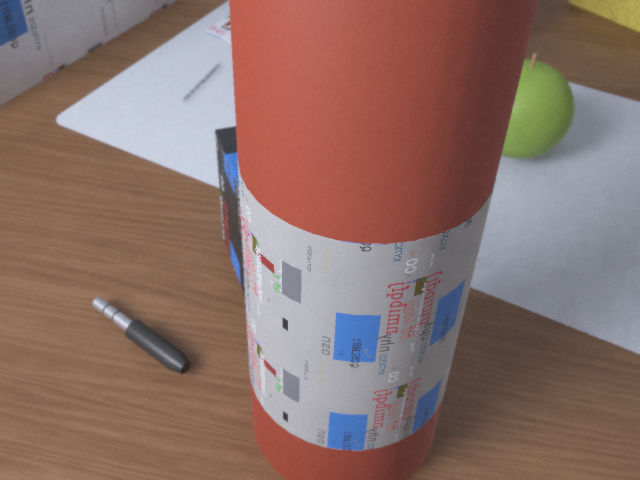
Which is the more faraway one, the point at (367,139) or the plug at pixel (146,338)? plug at pixel (146,338)
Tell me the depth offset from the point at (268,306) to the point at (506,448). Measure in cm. 8.5
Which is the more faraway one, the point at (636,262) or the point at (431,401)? point at (636,262)
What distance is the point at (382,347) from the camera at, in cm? 26.0
